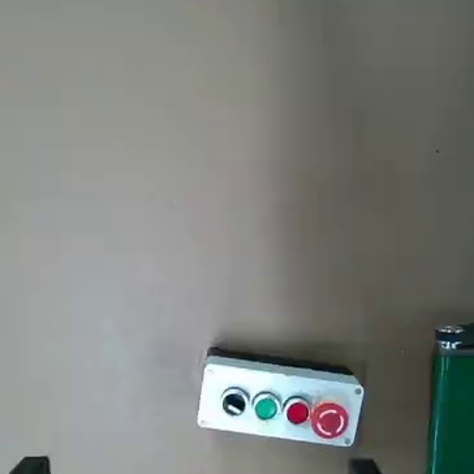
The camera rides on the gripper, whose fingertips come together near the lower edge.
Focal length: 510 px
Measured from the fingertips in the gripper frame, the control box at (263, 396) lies 3.7 centimetres to the right, 9.3 centimetres down and 36.2 centimetres forward.
